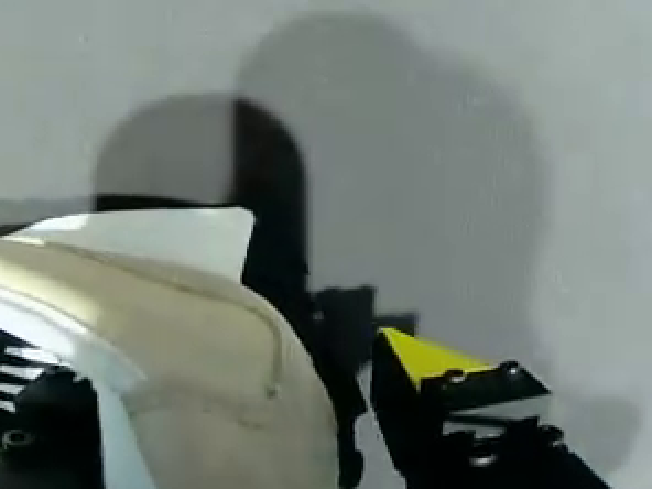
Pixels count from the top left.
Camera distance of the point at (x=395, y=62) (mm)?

151

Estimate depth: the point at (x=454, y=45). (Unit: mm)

154

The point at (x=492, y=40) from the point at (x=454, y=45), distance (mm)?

17

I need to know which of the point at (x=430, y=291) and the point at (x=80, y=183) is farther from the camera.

point at (x=430, y=291)

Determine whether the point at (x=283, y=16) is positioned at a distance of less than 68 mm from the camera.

No

